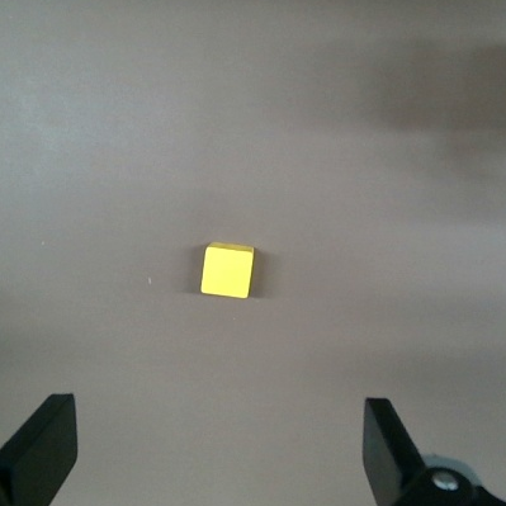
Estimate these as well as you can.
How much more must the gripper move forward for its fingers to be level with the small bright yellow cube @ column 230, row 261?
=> about 35.2cm
